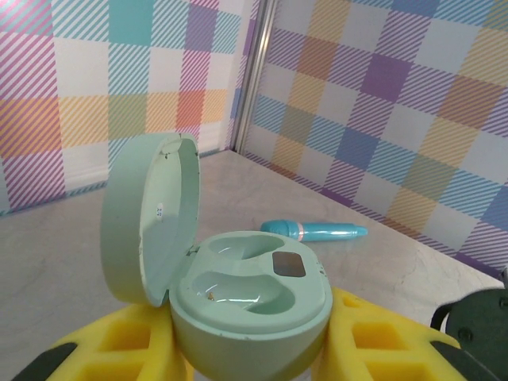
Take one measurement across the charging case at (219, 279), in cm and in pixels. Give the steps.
Physical span ≈ 5.8 cm
Edge pixels: (110, 174), (309, 365)
Span in pixels = √((309 − 110)² + (365 − 174)²) = 276 px
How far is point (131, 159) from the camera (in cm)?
6.1
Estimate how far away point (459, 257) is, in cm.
71.6
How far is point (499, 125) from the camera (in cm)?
61.3
